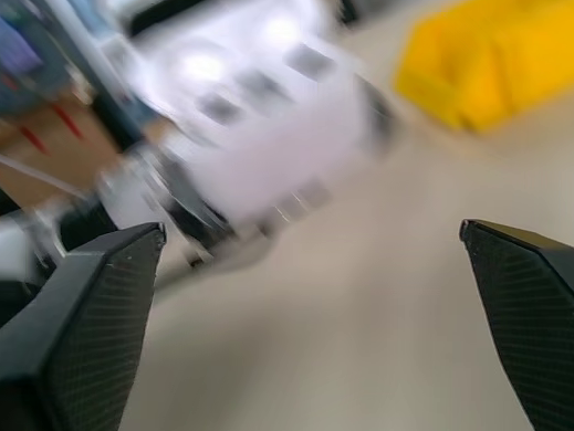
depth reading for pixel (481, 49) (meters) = 0.317
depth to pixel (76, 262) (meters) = 0.076
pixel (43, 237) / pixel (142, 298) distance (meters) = 0.246
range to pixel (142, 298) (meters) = 0.088
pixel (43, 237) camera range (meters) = 0.294
